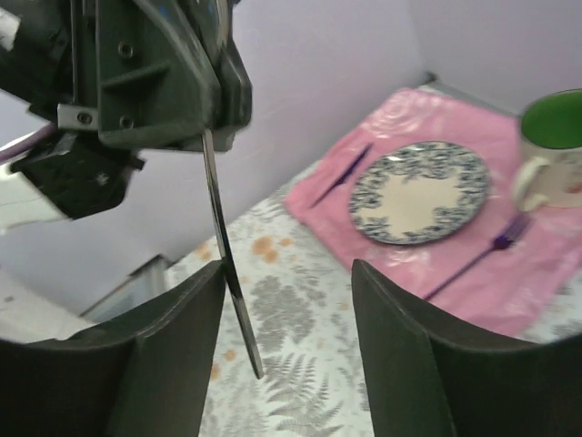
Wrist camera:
| line length the spot at (456, 269) to the spot at (141, 358) (millimetres) | 486 |
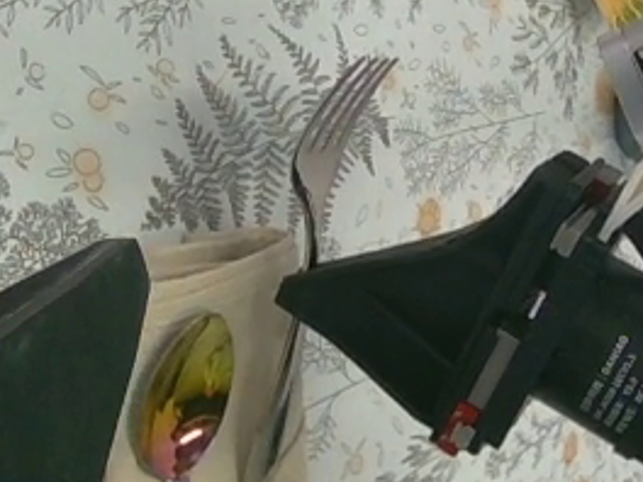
| line length the spot at (76, 478) to the spot at (556, 436) (millimetres) | 534 |
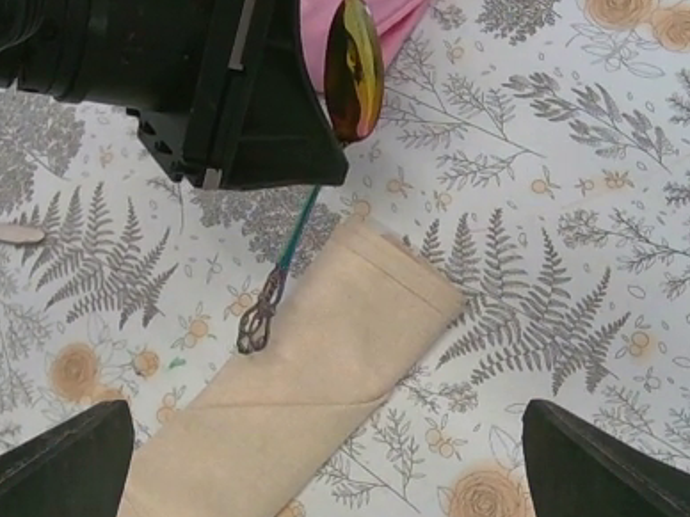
| line length the spot at (308, 25) to the spot at (248, 212) (millimetres) | 135 |
